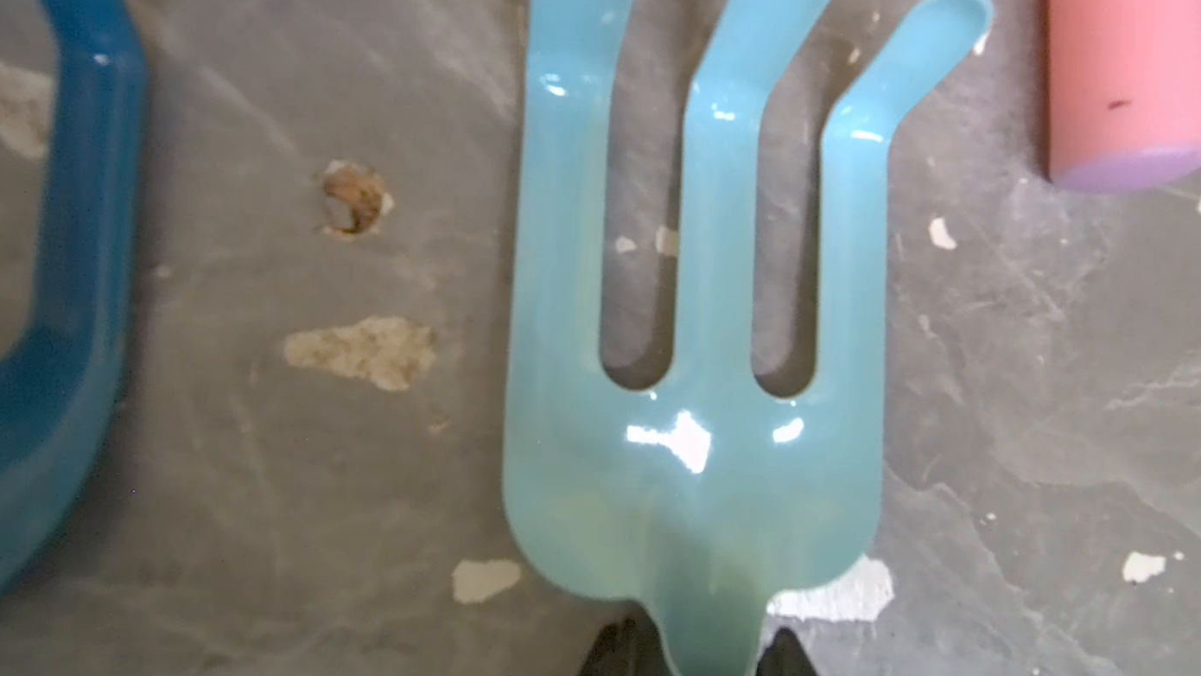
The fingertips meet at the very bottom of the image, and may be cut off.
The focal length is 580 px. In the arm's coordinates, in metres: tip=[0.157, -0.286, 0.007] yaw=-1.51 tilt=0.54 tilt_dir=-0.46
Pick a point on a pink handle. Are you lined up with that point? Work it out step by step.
Pink handle: pixel (1133, 111)
Spot straight below the gripper: (685, 659)
Offset right in the picture: about 0.078 m
Offset up in the picture: about 0.085 m
Picture right, in the arm's axes = (cos(yaw), sin(yaw)) = (cos(-1.51), sin(-1.51)) = (0.061, -0.998)
Picture up, in the arm's axes = (-sin(yaw), cos(yaw)) = (0.998, 0.061)
Move = offset right * picture right + offset up * picture up = 0.078 * (0.061, -0.998) + 0.085 * (0.998, 0.061) = (0.090, -0.073) m
New position = tip + move = (0.157, -0.286) + (0.090, -0.073) = (0.247, -0.359) m
Distance to move = sqrt(0.090^2 + (-0.073)^2) = 0.116 m
Lined up (within 0.02 m)? 0.116 >= 0.02, so no
